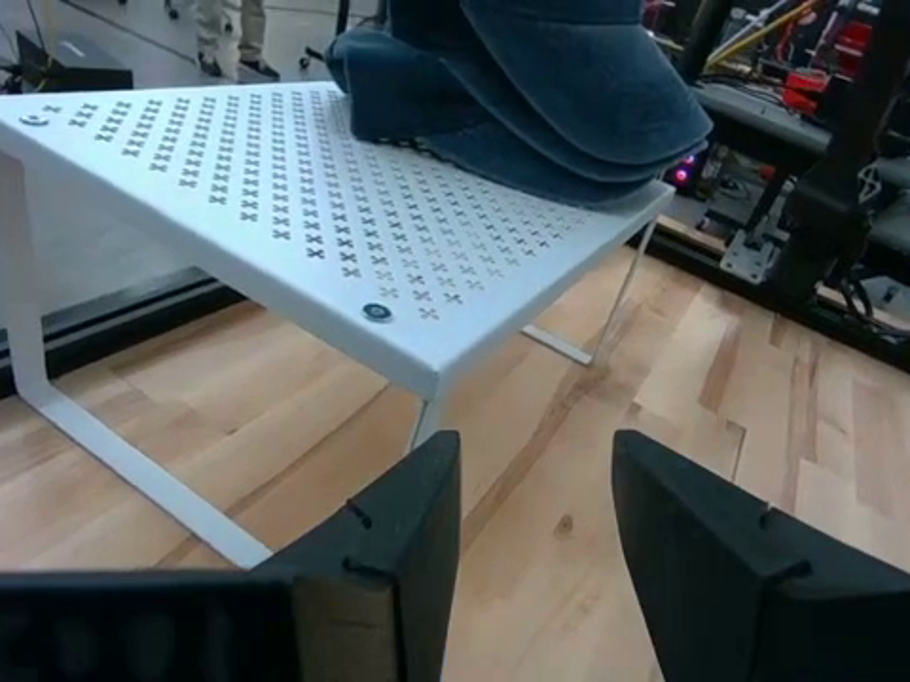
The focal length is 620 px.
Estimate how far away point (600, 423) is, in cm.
42.2
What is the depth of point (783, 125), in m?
0.972
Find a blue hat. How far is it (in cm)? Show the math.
Position in the image: (412, 105)
Edges: (328, 65), (617, 200)
Size in the image = √((617 - 328)² + (200 - 65)²) = 319 px
Physical size ≈ 16.9 cm
Distance from the camera = focal length × physical size / size in the image = 620 × 16.9 / 319 = 32.8 cm
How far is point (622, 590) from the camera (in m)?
0.318
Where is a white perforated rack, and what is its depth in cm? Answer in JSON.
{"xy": [412, 258], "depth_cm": 22.8}
